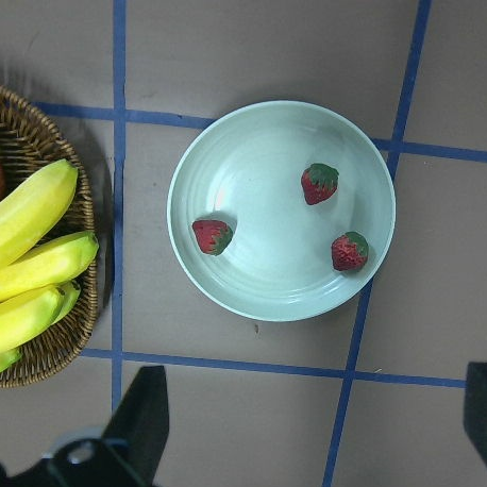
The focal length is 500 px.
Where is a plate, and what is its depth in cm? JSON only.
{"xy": [271, 160], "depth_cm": 43.4}
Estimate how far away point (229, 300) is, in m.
0.463
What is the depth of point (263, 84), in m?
0.417
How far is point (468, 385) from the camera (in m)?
0.141
